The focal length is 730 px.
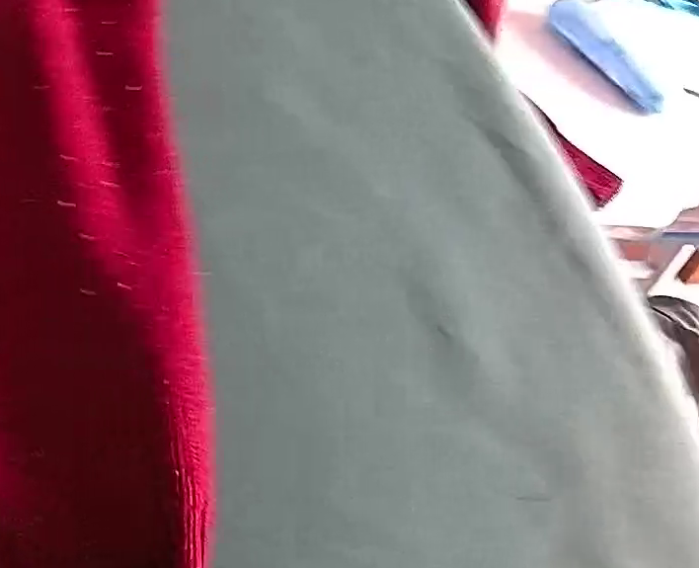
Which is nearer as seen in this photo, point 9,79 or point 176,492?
point 176,492

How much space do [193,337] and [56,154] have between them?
0.089 metres

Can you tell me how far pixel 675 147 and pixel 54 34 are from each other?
49.5cm

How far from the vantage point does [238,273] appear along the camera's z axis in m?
0.229

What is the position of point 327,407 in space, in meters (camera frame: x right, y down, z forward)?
(-0.006, 0.035, 0.207)

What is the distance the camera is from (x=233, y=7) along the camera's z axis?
0.326 meters

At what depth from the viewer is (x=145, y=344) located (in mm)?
180

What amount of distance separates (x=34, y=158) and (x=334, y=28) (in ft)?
0.518

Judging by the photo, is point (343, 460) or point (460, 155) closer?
point (343, 460)

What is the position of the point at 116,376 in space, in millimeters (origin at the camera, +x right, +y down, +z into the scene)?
(-56, 22, 171)

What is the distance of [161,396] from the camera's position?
171mm

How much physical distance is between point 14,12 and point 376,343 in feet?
0.705

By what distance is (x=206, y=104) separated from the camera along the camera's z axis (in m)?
0.277

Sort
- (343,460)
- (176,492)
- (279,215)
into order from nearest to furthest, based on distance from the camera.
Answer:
1. (176,492)
2. (343,460)
3. (279,215)

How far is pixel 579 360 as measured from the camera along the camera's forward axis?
0.794ft

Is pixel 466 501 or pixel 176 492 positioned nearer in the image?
pixel 176 492

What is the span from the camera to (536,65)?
23.17 inches

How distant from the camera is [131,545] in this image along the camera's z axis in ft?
0.494

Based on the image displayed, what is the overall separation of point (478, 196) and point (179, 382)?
0.149 metres

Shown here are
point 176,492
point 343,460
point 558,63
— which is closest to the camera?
point 176,492

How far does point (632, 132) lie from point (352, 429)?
1.521 feet

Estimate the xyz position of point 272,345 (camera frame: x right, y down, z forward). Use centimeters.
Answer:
(-2.2, 1.8, 21.6)

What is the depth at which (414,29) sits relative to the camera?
34.5 centimetres
